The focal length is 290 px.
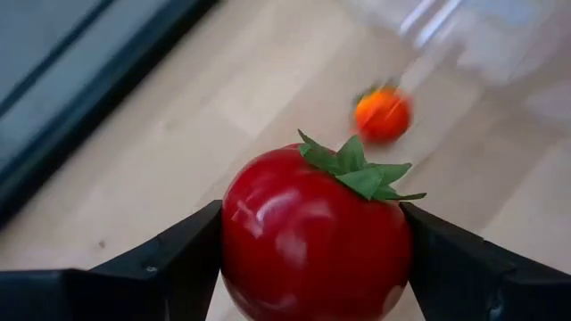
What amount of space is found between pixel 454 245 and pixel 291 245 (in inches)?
1.63

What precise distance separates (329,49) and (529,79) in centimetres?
12.9

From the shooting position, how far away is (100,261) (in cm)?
19.9

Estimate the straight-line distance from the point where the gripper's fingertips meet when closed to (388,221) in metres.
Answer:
0.031

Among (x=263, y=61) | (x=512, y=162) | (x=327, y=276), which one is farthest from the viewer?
(x=263, y=61)

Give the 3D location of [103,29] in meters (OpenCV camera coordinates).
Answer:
(-0.151, -0.109, 0.234)

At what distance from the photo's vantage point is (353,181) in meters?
0.088

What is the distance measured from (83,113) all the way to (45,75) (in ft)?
0.197

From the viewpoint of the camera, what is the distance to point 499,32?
19.1 cm

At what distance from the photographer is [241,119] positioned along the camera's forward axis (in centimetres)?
20.4

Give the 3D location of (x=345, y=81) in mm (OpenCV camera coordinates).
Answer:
(40, -56, 199)

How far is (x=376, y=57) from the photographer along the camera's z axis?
20.0 cm

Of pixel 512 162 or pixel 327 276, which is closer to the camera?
pixel 327 276

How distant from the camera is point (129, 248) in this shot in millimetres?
196

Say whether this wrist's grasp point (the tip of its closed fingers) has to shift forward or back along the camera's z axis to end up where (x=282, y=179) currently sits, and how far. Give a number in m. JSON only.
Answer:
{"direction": "back", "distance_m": 0.021}

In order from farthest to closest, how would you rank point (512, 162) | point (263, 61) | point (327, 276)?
point (263, 61)
point (512, 162)
point (327, 276)

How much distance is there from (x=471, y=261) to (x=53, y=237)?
0.840ft

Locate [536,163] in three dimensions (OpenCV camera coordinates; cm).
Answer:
(14.8, 0.0, 17.0)

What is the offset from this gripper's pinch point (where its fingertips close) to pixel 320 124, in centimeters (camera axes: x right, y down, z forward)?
(1.2, -4.5, 8.5)

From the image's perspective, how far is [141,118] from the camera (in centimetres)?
21.6

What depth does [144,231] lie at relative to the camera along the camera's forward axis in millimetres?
196

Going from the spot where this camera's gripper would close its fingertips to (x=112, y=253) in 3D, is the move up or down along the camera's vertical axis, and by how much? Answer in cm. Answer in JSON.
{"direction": "down", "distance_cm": 4.3}

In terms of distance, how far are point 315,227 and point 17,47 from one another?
31.6 cm

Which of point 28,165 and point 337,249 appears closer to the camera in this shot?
point 337,249

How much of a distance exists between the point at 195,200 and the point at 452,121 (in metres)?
0.176

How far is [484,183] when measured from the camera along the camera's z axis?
172 mm

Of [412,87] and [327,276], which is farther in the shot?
[412,87]
